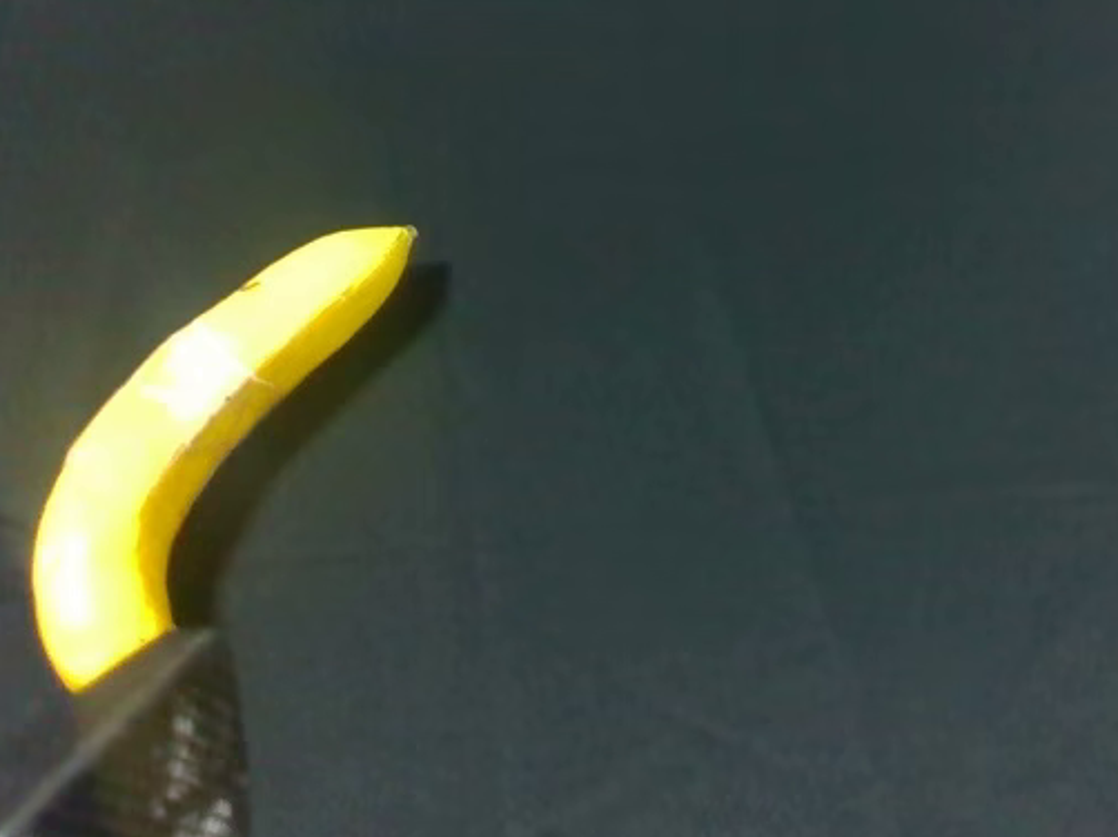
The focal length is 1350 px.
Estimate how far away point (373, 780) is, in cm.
37.3
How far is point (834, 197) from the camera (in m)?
0.528
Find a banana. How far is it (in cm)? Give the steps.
Position in the image: (201, 410)
Opposite edges: (45, 653), (317, 238)
Span in the image = √((317 - 45)² + (653 - 238)²) = 496 px
Physical span ≈ 15.7 cm
Distance from the camera = focal length · physical span / span in the image = 1350 · 15.7 / 496 = 42.7 cm
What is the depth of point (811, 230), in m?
0.515
